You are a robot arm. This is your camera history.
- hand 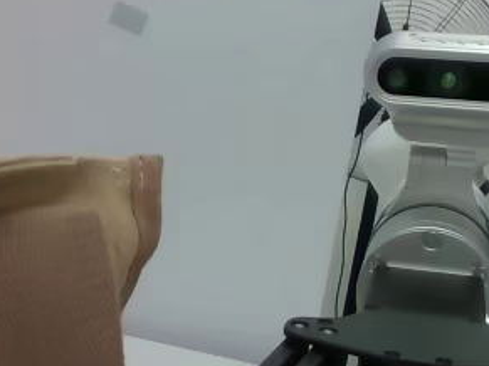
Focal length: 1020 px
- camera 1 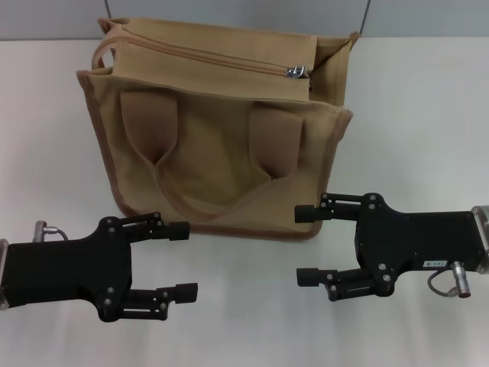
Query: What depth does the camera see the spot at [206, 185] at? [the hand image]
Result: 955 mm
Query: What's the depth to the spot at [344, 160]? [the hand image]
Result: 939 mm
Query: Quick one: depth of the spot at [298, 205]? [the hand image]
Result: 948 mm
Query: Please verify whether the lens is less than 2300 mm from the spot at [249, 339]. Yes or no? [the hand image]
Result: Yes
